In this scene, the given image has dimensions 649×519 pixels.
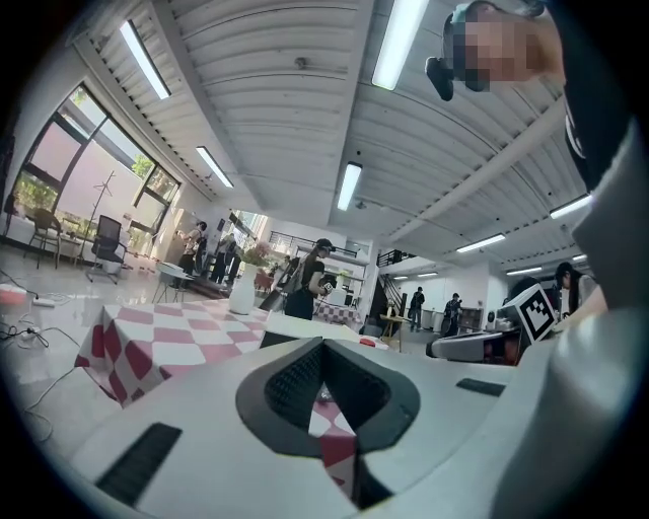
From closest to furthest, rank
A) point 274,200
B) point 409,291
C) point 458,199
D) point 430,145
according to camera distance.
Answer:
point 430,145 → point 458,199 → point 274,200 → point 409,291

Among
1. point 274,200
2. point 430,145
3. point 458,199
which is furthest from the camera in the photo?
point 274,200

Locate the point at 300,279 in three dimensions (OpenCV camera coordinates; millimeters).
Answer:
(-258, 216, 1563)

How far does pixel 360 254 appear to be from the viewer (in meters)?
4.825

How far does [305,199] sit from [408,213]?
231.8 centimetres

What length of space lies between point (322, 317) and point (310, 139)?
103.37 inches

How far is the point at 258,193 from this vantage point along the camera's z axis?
365.0 centimetres

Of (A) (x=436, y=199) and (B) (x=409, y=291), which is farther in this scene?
(B) (x=409, y=291)

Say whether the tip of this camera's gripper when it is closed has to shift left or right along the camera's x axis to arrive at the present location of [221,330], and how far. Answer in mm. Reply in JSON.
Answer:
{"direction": "left", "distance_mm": 293}

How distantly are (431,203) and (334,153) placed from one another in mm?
2026

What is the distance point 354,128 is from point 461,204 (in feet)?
7.616

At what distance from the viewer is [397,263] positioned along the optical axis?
5.335 m

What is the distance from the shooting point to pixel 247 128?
179.2cm

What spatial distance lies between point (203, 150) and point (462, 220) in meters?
5.102

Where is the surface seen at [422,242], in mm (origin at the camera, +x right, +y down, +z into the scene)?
(2892, -472, 4138)

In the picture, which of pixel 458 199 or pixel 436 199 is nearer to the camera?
pixel 458 199

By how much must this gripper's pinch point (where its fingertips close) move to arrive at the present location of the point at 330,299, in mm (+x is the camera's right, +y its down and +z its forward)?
(60, 577, 2190)

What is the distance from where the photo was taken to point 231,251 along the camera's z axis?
4.523 metres

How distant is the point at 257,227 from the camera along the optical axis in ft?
16.605

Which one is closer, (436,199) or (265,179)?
(436,199)

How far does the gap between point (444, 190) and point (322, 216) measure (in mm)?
2907

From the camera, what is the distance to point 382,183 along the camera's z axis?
2471 mm

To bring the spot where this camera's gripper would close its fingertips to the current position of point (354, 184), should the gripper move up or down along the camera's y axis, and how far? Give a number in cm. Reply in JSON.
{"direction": "up", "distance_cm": 116.1}

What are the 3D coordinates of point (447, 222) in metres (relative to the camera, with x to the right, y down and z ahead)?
(2.716, -0.803, 2.843)

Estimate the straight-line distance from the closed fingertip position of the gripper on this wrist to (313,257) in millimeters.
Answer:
1549

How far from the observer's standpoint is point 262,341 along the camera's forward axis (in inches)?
11.06

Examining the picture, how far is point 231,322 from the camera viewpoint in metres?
0.432
